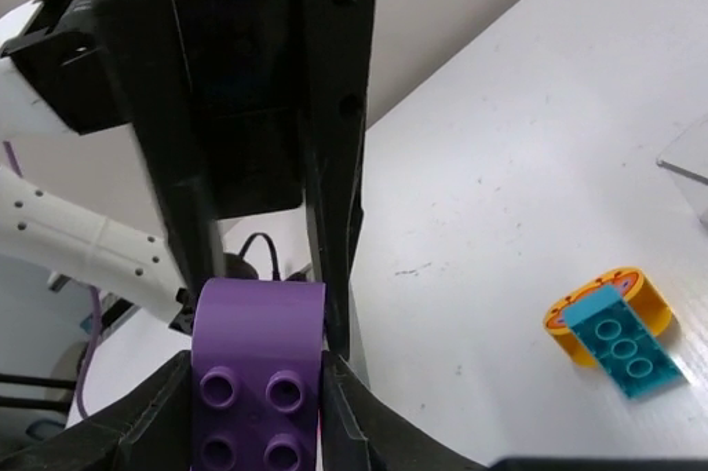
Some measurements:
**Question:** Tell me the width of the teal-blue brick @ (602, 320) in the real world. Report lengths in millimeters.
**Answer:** Probably around 31 millimeters.

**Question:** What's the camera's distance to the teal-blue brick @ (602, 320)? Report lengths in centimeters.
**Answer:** Roughly 29.7 centimeters.

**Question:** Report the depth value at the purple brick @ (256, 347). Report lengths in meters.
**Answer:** Its depth is about 0.129 meters.

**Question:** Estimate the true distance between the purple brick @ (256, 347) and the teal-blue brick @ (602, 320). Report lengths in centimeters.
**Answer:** Roughly 25.0 centimeters in a straight line.

